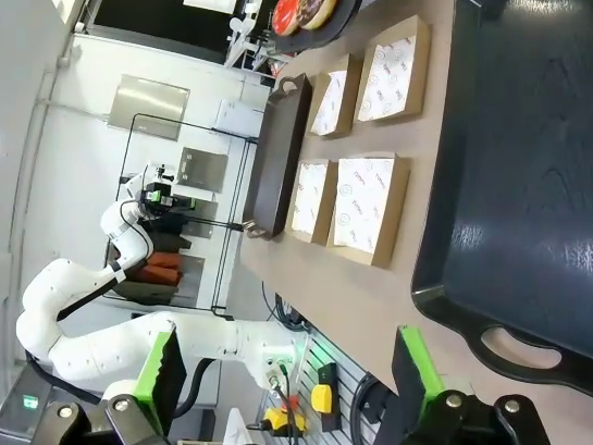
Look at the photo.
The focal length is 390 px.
Where along the depth axis is point (74, 121), counting from the camera, in m?
Answer:
3.60
Which object lies further away from the lens, point (506, 363) or point (155, 141)?
Answer:
point (155, 141)
Work out how far point (208, 212) is from the camera's viewpoint. Use m.
Answer:
4.16
Point (44, 119) is how far from the camera, in m?
Answer:
3.43
How much distance separates the camera from point (47, 111), in m?
Answer:
3.48
Tell me the distance from the viewpoint to point (358, 234). Use m.
Answer:
0.52
In three-dimensional space, how far apart are point (155, 141) and point (208, 212), in m?
Answer:
0.95
